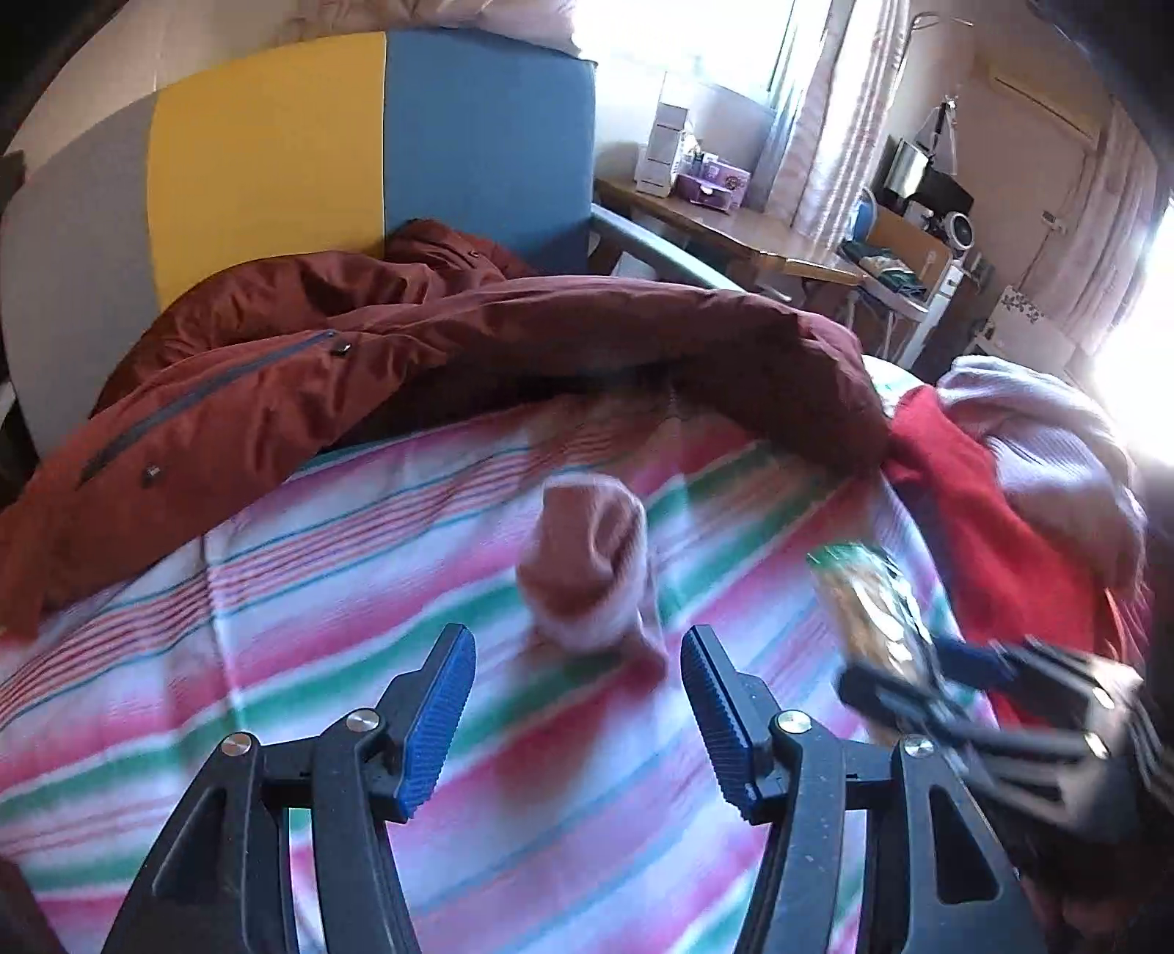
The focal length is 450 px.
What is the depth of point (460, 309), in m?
0.221
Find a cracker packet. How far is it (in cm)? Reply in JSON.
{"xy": [866, 610], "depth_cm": 14.1}
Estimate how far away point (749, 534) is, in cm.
25.2
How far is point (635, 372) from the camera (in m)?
0.289
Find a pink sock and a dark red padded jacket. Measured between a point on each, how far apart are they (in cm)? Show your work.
Pink sock: pixel (588, 573), depth ~ 13.6 cm
Dark red padded jacket: pixel (441, 353), depth ~ 22.2 cm
Gap in the image plane ~ 12.8 cm
Depth gap = 22.2 - 13.6 = 8.6 cm
Total distance = sqrt(gap in the image plane**2 + depth gap**2) = sqrt(12.8**2 + 8.6**2) = 15.4 cm
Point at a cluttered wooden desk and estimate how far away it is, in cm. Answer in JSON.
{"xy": [734, 228], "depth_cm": 76.1}
